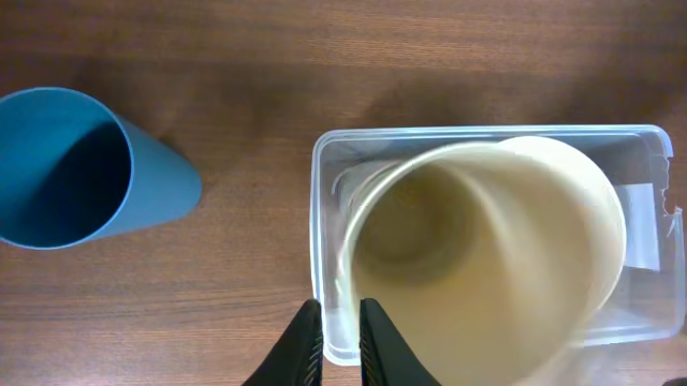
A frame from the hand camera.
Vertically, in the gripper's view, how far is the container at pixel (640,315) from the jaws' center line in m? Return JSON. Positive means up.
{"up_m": -0.17}
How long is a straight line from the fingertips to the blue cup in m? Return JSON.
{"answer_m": 0.30}
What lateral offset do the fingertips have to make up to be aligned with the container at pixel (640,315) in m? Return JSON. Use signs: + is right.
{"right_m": 0.27}
